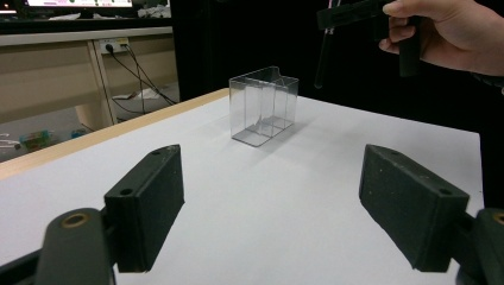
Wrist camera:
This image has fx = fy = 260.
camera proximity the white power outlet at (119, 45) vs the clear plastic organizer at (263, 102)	clear plastic organizer
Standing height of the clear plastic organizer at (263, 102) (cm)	9.9
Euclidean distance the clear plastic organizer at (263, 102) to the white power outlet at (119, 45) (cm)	146.6
